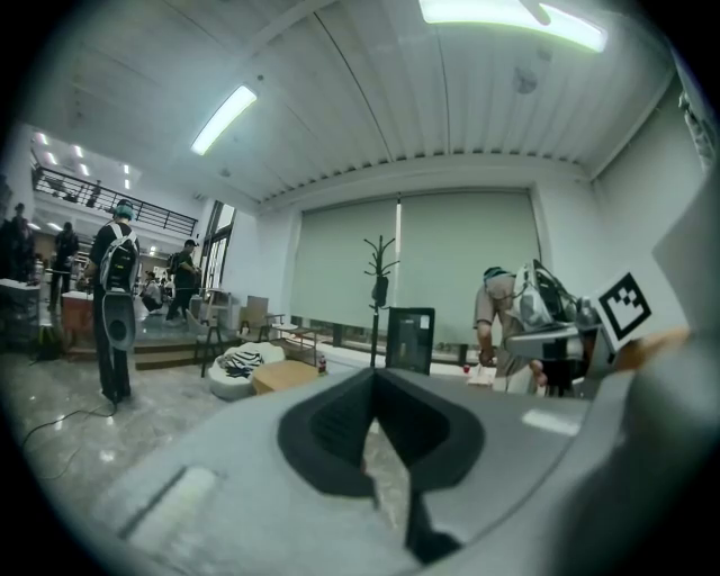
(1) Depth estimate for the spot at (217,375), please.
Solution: 1.18m.
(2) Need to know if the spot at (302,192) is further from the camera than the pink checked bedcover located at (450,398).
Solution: Not in frame.
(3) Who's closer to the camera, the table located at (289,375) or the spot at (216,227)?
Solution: The table located at (289,375).
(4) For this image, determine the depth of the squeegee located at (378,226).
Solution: Not in the image.
